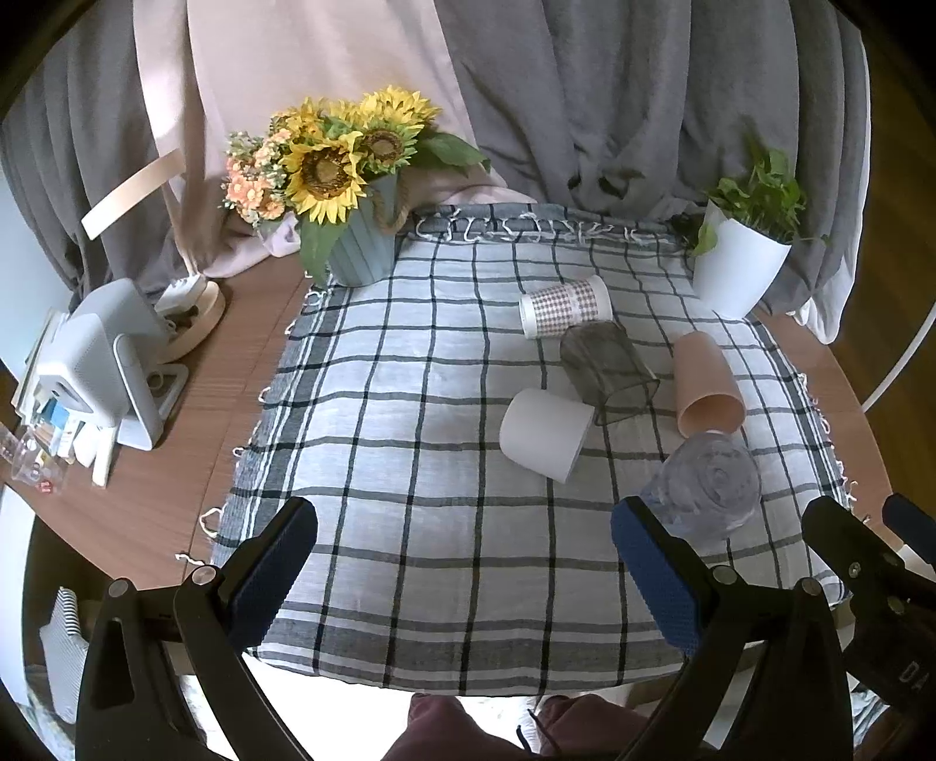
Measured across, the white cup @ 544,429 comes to 0.07m.
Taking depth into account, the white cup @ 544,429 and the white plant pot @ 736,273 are 0.39m apart.
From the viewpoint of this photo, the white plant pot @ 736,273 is 0.37m away.
